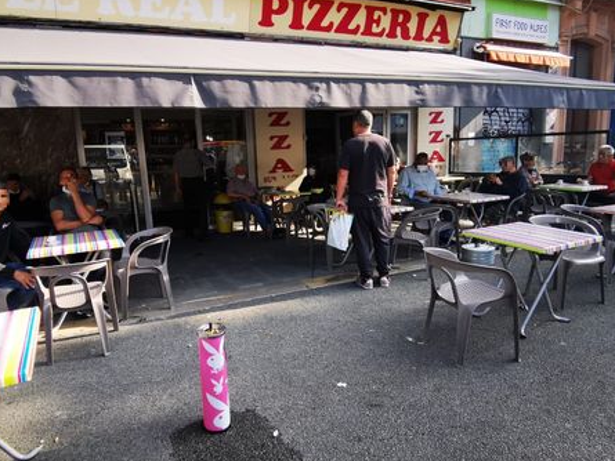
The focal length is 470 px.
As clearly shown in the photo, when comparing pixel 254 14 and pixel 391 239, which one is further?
pixel 254 14

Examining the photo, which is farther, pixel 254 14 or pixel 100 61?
pixel 254 14

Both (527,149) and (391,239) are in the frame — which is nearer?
(391,239)

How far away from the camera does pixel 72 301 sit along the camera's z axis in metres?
3.47

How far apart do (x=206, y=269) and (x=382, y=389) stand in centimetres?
328

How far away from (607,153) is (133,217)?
7130 millimetres

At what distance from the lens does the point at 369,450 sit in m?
2.41

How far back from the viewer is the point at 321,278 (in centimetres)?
532

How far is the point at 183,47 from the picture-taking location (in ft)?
17.6

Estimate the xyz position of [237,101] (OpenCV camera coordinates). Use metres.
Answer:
(-0.60, -1.08, 3.95)

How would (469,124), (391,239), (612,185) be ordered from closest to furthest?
1. (391,239)
2. (612,185)
3. (469,124)

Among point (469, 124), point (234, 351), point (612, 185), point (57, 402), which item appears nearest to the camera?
point (57, 402)

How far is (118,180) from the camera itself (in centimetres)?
759

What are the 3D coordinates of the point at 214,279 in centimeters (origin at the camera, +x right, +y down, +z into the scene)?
(-107, 56, 534)

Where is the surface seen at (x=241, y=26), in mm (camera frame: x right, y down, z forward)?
(-1006, -3053, 7096)

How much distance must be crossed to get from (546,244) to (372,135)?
1885 mm

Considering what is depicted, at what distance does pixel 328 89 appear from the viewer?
14.4 ft

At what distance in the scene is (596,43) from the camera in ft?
43.1

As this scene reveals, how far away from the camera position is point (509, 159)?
22.8ft

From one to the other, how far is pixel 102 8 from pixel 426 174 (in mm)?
4957

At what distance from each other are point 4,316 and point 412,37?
8.50m

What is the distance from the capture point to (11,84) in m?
3.14

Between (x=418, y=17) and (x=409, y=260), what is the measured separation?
5.05 metres
